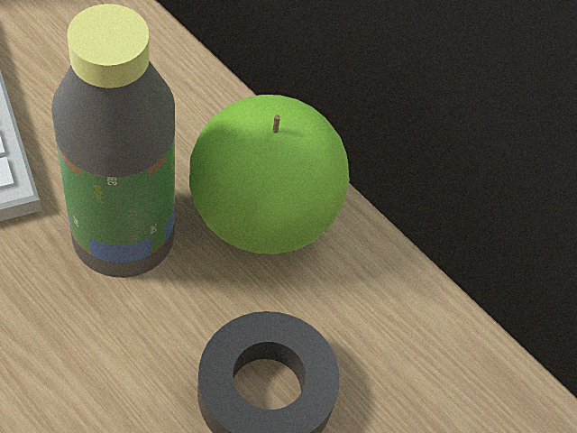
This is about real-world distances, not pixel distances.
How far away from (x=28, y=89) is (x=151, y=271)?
128mm

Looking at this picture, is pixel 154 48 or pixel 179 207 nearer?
pixel 179 207

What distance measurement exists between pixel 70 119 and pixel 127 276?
4.36 inches

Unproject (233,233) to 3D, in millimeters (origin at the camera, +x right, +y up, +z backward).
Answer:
(-25, -8, -470)

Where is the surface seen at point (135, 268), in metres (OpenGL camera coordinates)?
(-0.072, -0.024, -0.488)

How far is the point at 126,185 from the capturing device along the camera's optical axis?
1.400ft

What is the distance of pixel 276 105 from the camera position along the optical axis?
1.545 ft

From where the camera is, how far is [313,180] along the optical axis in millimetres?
459

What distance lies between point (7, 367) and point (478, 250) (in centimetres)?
75.6

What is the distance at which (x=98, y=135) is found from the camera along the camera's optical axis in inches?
15.86

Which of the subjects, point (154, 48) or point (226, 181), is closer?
point (226, 181)

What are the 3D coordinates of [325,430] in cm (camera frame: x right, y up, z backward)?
(1.6, -9.6, -46.3)

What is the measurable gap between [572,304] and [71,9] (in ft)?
2.20

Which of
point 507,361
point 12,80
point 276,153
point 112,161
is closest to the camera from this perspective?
point 112,161

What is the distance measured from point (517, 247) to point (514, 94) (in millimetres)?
198

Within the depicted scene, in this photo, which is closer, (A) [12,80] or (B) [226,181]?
(B) [226,181]

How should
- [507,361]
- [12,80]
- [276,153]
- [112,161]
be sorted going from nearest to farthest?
[112,161], [276,153], [507,361], [12,80]

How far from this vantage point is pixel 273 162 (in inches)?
17.88

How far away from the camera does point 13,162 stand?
0.51m

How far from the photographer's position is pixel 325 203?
467 mm

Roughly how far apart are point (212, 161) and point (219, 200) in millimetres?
18

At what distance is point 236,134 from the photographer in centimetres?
46.1

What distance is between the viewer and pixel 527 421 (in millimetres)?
474
